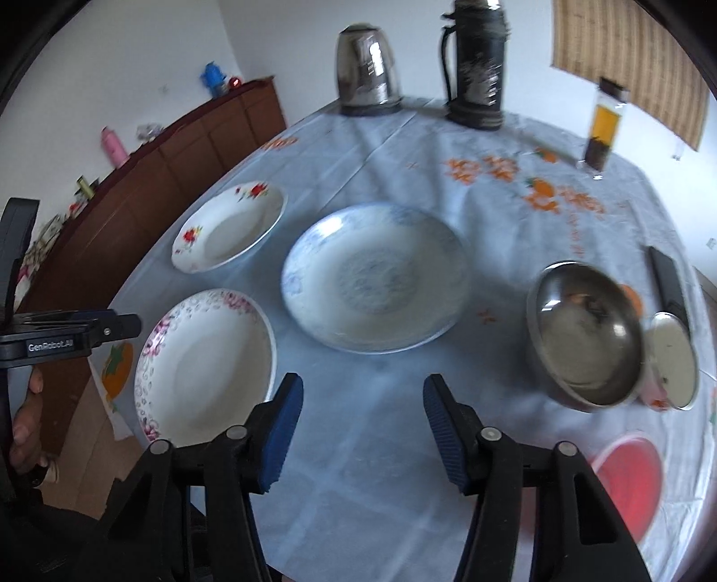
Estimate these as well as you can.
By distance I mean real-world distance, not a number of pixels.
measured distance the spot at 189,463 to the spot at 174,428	0.204 m.
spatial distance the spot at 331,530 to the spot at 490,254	0.304 m.
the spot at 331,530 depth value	0.158 m.
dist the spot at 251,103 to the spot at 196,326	2.337 m.
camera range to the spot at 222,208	0.368 m.
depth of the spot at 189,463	0.061 m.
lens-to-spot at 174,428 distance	0.202 m.
